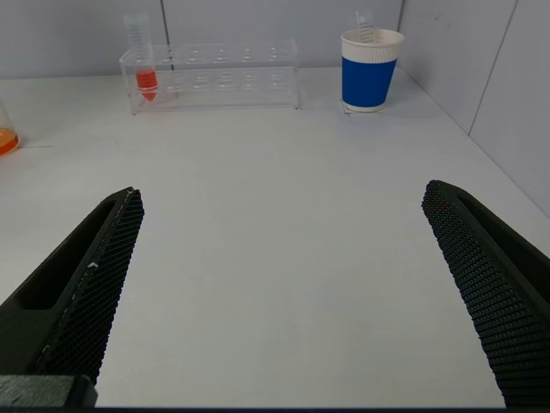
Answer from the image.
Q: Could you estimate how far the surface at column 173, row 249 is from the camera?
A: 30.6 centimeters
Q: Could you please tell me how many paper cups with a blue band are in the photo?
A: There is one paper cup with a blue band.
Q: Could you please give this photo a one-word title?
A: Workbench
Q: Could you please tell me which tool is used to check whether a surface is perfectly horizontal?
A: A spirit level
Q: Depth estimate for the red-filled tube at column 145, row 76, please.
A: 50.4 centimeters
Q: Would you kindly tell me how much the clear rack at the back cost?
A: I'm sorry, but I can't tell the rack's price from a photo.
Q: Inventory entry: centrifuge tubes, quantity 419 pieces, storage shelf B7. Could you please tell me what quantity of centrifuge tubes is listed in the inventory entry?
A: 419 pieces
Q: Is it the surface at column 220, row 131 or the surface at column 201, row 57 that's closer to the camera?
A: the surface at column 220, row 131
